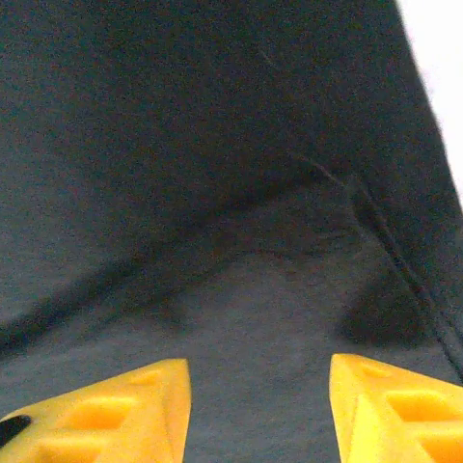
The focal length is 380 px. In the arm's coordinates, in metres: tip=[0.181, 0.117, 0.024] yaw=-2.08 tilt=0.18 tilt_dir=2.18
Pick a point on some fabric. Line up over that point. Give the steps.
Fabric: pixel (140, 217)
Where the gripper would land: (263, 327)
Gap right in the picture ≈ -0.029 m
Gap up in the picture ≈ 0.037 m
Picture right, in the arm's axes = (cos(yaw), sin(yaw)) = (cos(-2.08), sin(-2.08)) = (-0.487, -0.873)
Picture up, in the arm's axes = (-sin(yaw), cos(yaw)) = (0.873, -0.487)
Move = gap right · picture right + gap up · picture up = -0.029 · (-0.487, -0.873) + 0.037 · (0.873, -0.487) = (0.046, 0.007) m
New position = tip + move = (0.181, 0.117) + (0.046, 0.007) = (0.227, 0.124) m
Distance to move = √(0.046² + 0.007²) = 0.047 m
Lined up before the move (within 0.02 m)? 0.047 ≥ 0.02, so no
